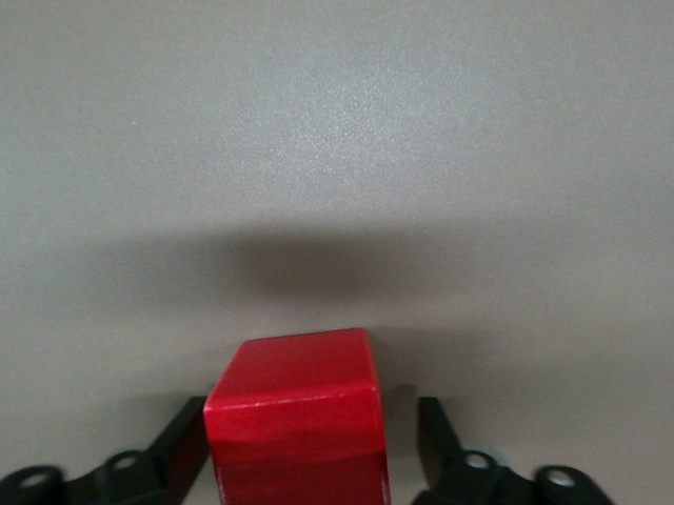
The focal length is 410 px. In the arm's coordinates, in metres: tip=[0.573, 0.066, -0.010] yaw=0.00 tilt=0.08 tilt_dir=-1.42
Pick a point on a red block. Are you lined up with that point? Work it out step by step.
Red block: at (295, 409)
Spot straight below the gripper: (314, 411)
Error right in the image ~ -0.003 m
Error up in the image ~ 0.027 m
Image right, in the arm's axes = (cos(yaw), sin(yaw)) = (cos(0.00), sin(0.00)) = (1.000, 0.000)
Image up, in the arm's axes = (-sin(yaw), cos(yaw)) = (0.000, 1.000)
Move = error right * image right + error up * image up = -0.003 * (1.000, 0.000) + 0.027 * (0.000, 1.000) = (-0.003, 0.027) m
Target = tip + move = (0.573, 0.066) + (-0.003, 0.027) = (0.570, 0.093) m
Length of the move = sqrt((-0.003)**2 + 0.027**2) = 0.027 m
Lined up (within 0.02 m)? 0.027 >= 0.02, so no
